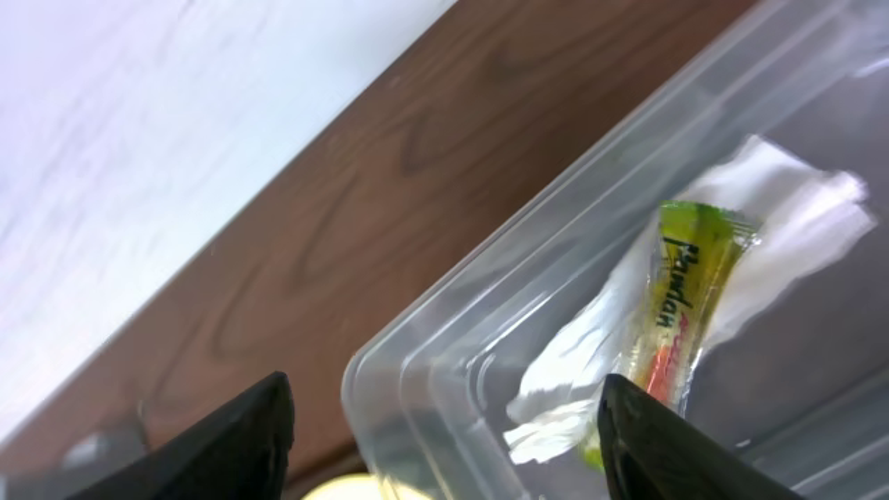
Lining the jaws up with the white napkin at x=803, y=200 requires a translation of 6.4 inches right and 0.3 inches up.
